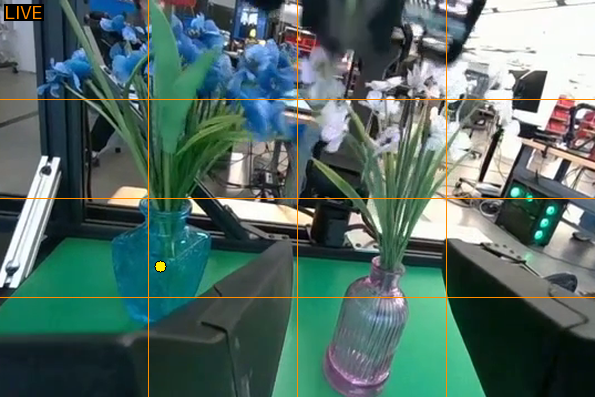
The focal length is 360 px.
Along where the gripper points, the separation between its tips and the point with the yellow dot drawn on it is 0.185 m.
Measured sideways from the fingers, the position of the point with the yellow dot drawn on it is 0.163 m to the left.
